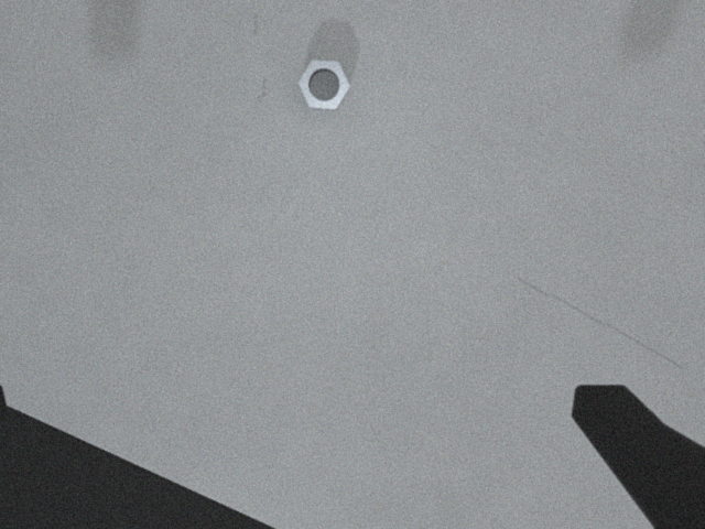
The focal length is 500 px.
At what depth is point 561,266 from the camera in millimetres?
124

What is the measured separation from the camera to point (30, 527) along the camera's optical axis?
0.141 meters

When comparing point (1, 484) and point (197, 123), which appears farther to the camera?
point (1, 484)

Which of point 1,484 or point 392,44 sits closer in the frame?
point 392,44

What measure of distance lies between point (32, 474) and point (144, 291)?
0.063m

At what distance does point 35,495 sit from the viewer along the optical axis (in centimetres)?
13.9

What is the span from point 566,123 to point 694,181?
34 millimetres

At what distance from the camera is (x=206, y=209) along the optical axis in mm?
119

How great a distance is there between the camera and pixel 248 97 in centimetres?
11.3

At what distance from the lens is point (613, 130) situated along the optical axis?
0.381 feet

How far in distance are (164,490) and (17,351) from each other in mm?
54

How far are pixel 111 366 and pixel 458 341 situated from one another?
89mm

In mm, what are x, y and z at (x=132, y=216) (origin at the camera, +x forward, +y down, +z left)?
(119, -11, 52)

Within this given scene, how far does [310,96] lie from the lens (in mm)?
108

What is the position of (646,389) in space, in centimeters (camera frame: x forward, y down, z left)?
(13.3, 3.3, -7.8)

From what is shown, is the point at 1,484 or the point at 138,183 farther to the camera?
the point at 1,484

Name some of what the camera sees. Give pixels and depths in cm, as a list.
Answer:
- nut [310, 75]: 10.7 cm

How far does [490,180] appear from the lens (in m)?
0.119
